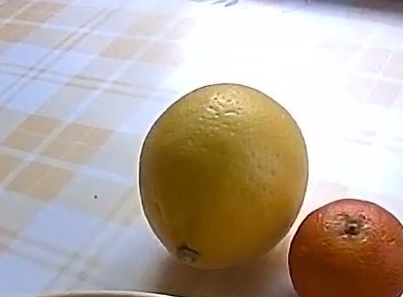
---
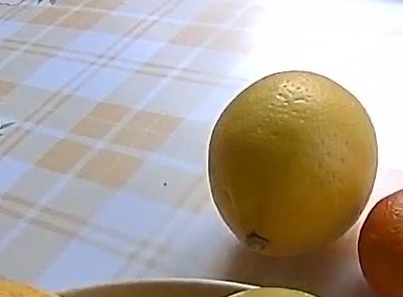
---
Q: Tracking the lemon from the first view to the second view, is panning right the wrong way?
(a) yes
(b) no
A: (b)
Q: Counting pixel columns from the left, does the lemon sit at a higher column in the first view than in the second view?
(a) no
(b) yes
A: (a)
